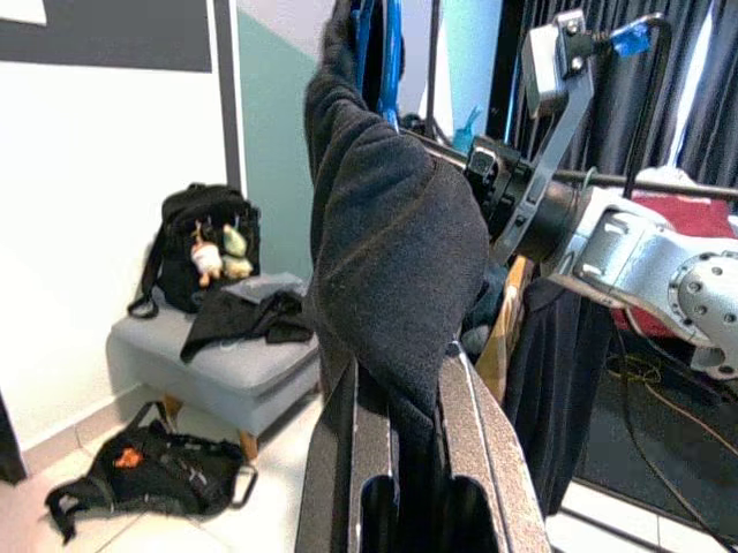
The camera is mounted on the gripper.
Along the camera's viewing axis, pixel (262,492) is 109.1 cm out.
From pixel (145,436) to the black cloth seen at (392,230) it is 124.9 cm.
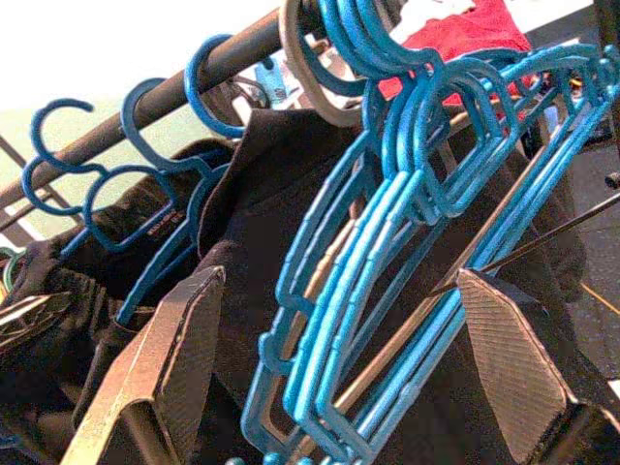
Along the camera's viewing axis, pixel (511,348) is 8.3 cm out.
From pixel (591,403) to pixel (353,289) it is 8.2 cm.
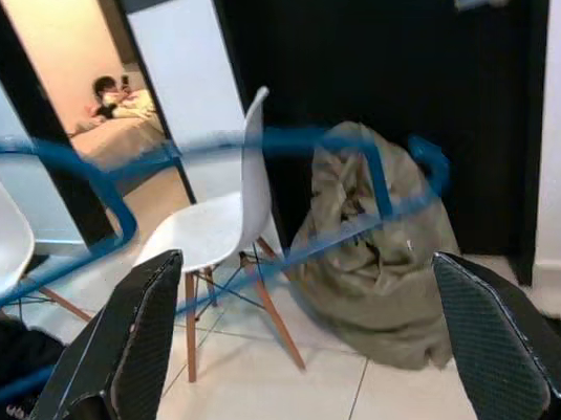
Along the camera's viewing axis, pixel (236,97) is 130.8 cm out.
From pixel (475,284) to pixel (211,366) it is 123.0 cm.
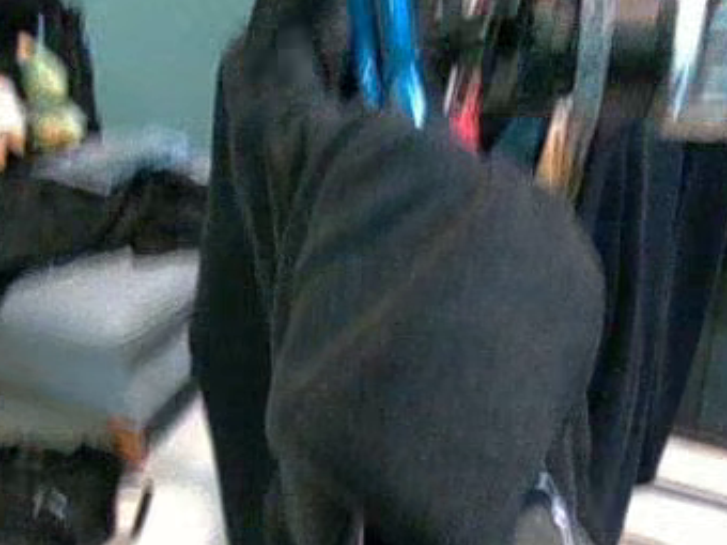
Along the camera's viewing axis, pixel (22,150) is 118.8 cm out.
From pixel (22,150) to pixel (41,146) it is 3.7 cm.
